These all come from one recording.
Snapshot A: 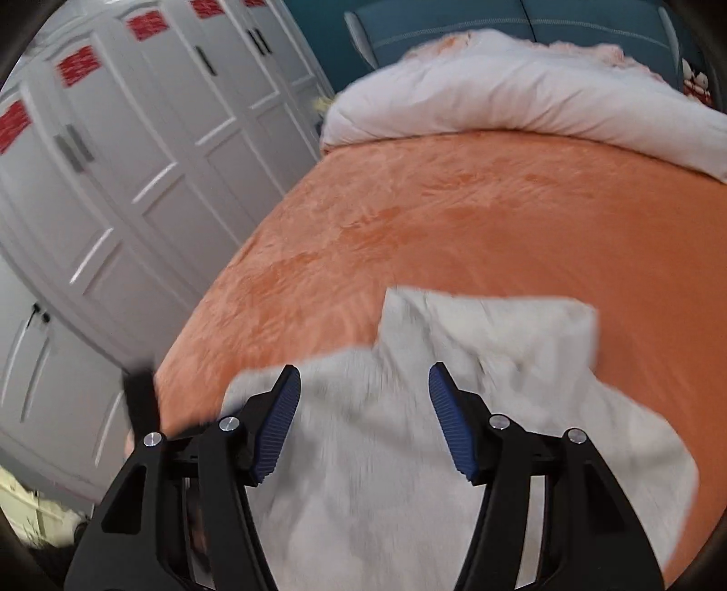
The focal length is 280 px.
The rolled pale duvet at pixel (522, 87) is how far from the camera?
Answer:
44.6 cm
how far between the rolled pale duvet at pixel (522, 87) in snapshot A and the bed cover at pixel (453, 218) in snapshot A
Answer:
43.8 cm
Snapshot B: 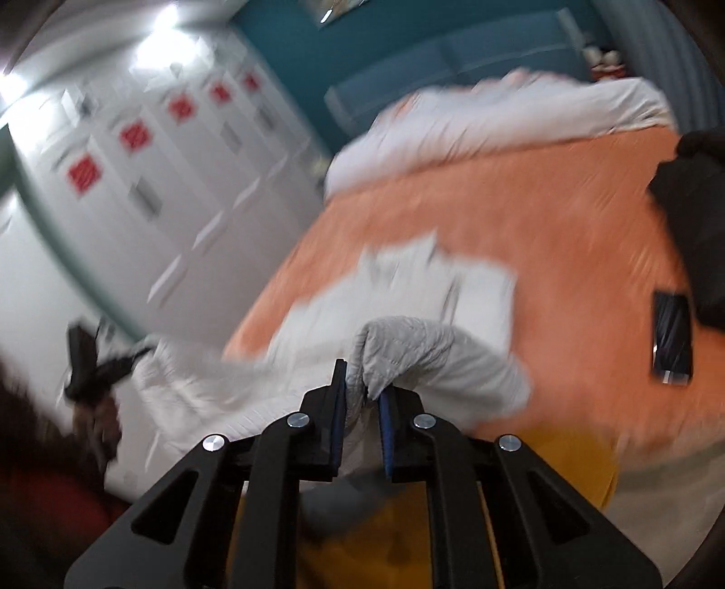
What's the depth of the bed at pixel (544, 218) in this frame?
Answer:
53.4 cm
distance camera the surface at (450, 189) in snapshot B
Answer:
87.5 cm
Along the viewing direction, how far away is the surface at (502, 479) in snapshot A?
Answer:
5.1 cm
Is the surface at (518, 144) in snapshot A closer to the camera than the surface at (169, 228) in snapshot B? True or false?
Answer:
True
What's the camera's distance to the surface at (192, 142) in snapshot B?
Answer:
132.1 cm
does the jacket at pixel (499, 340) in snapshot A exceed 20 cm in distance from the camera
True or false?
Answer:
True
